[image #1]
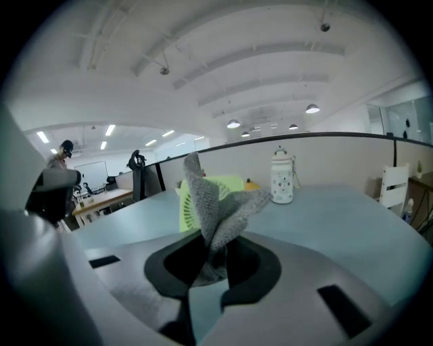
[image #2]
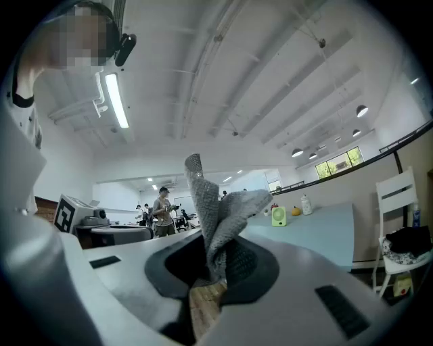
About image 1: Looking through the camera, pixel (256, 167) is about 50 centimetres away.
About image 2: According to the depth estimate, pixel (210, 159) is 344 centimetres from the camera.
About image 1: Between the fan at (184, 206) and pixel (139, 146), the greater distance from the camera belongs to pixel (139, 146).
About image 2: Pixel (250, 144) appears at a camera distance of 450 centimetres.
